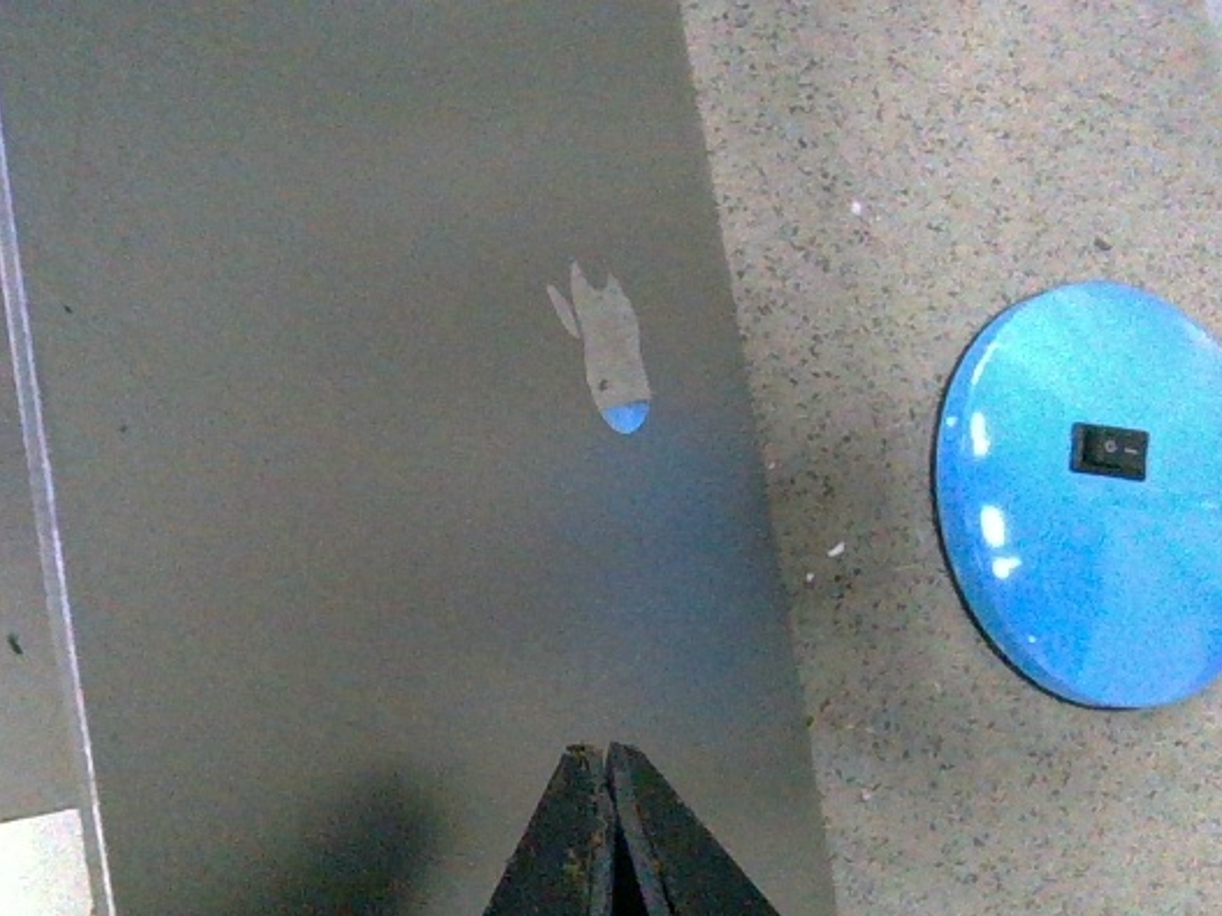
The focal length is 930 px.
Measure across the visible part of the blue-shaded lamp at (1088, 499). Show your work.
Physical span ≈ 13.5 cm
Endpoints: (1088, 284), (1088, 703)
Apparent span = 703 − 284 = 419 px
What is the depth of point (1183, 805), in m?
0.304
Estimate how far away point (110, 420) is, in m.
0.095
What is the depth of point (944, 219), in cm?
29.6
